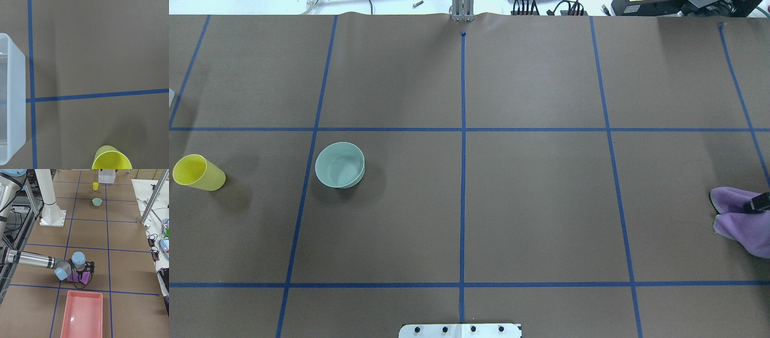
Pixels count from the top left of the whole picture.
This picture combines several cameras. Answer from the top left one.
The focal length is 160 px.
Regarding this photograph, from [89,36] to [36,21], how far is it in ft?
0.462

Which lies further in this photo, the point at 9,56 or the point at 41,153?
the point at 41,153

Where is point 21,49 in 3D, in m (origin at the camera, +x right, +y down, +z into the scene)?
(-0.157, -0.087, 0.416)

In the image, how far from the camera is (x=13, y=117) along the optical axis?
0.318 m

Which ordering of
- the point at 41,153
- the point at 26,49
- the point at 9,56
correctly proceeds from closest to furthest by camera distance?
the point at 9,56 < the point at 41,153 < the point at 26,49

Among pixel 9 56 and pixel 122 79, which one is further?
pixel 122 79

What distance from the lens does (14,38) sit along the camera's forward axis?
42.0 centimetres

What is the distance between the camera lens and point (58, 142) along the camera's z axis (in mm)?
390

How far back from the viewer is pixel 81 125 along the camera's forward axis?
39.3 cm

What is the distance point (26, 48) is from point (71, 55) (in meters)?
0.114

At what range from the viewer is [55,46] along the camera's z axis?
416mm

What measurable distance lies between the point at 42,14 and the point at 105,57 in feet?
0.642

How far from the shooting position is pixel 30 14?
42.6 centimetres

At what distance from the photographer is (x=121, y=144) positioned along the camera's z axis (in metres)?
0.387

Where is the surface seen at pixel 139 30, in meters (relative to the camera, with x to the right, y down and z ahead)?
(0.142, -0.139, 0.417)

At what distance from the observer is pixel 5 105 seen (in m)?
0.401

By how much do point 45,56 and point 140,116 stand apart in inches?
10.91

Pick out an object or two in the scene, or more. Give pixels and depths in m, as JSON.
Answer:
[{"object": "cup", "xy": [112, 160], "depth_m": 0.381}, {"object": "box", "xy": [0, 99], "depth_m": 0.403}]
